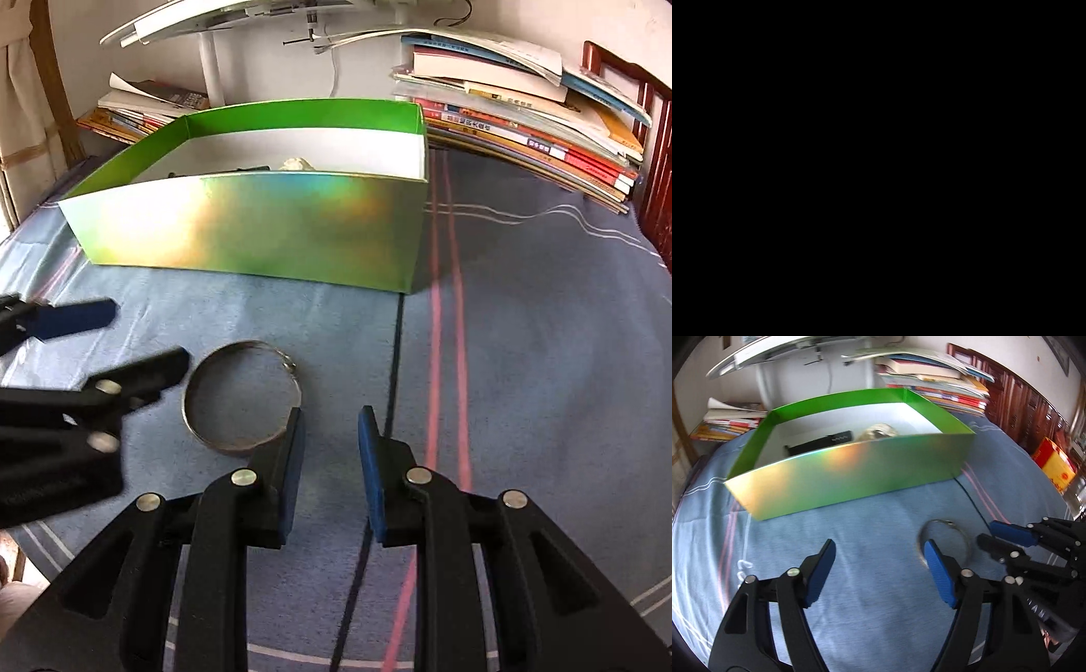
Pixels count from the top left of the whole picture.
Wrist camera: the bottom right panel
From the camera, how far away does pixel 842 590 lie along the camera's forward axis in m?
0.119

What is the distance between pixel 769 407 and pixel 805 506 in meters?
0.453

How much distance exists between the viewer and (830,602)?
0.365 feet

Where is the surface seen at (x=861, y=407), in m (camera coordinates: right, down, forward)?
(-0.033, -0.180, 0.273)

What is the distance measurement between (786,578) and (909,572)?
0.102 meters

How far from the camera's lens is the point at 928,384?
28.8 cm

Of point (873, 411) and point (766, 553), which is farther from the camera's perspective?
point (873, 411)

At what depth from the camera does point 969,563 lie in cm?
13.0

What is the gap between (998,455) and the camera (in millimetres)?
247

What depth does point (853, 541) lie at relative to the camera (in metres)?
0.149

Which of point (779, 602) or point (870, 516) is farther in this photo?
point (870, 516)

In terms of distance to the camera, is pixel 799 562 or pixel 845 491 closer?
pixel 799 562

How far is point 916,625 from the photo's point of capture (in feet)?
0.325

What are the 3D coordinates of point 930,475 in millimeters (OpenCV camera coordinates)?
(61, -29, 180)

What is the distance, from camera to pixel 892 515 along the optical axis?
0.167m

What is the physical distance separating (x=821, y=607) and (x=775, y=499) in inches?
4.44

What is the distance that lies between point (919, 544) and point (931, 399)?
0.377 m

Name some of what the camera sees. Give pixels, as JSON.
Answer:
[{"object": "pale bracelet", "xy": [879, 430]}]
